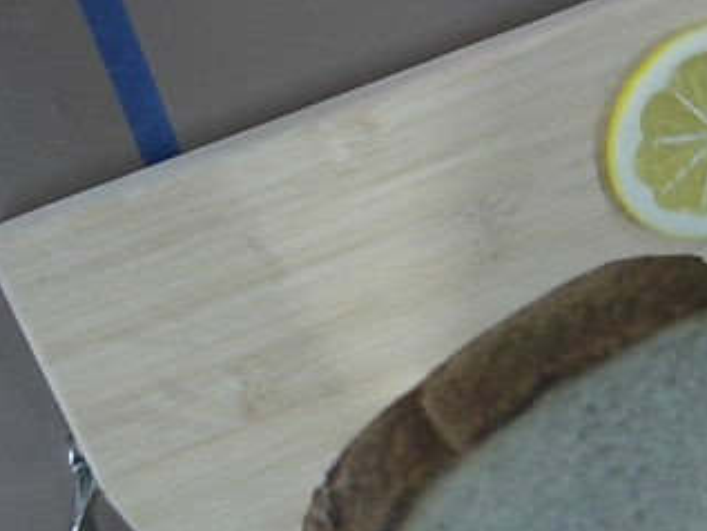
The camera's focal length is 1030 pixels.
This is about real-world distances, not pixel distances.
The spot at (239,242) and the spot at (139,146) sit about 1.4 inches from each other.
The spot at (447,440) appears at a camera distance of 5.8 inches.
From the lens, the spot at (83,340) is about 10.2 inches away.
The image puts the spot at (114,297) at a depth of 10.1 inches.
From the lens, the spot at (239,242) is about 10.2 inches away.
